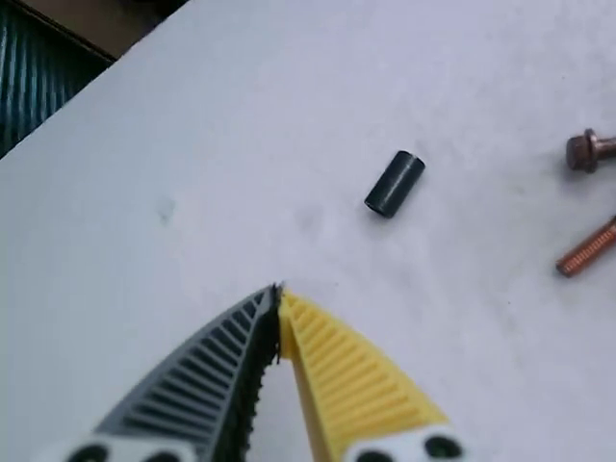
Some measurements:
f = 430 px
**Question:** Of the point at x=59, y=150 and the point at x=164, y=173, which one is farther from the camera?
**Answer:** the point at x=59, y=150

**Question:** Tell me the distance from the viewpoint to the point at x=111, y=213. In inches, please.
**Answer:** 14.1 in

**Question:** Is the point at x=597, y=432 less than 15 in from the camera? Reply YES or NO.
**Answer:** YES

